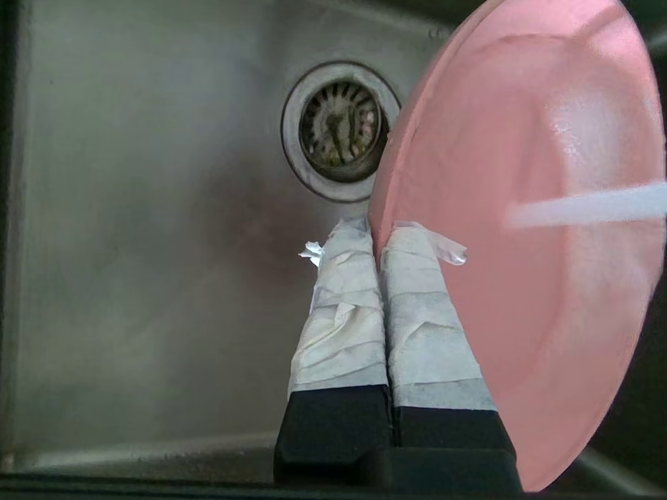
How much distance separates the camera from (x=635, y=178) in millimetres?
200

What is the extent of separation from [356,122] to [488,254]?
0.24 meters

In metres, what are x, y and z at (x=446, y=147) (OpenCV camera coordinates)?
(0.040, -0.036, 0.158)

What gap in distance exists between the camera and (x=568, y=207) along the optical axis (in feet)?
0.64

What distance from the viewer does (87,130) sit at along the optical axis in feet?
0.99

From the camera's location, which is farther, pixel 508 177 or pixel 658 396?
pixel 658 396

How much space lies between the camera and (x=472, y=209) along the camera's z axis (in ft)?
0.56

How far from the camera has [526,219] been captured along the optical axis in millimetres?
186

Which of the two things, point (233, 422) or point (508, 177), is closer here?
point (508, 177)

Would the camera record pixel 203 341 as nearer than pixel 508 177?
No

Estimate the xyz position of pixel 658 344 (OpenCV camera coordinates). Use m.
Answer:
(0.268, 0.078, 0.370)

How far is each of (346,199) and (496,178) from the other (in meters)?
0.23

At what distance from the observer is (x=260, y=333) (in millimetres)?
371

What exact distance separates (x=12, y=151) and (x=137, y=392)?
0.606 feet

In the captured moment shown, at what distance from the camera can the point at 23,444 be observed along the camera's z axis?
0.30 metres

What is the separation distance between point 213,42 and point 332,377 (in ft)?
1.04

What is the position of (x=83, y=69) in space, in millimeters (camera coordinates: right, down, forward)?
(-164, -119, 295)

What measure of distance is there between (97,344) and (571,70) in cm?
32.9

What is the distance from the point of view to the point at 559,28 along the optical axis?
0.17 m

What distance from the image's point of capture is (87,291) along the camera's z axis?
31.3 centimetres

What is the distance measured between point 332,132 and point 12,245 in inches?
9.73
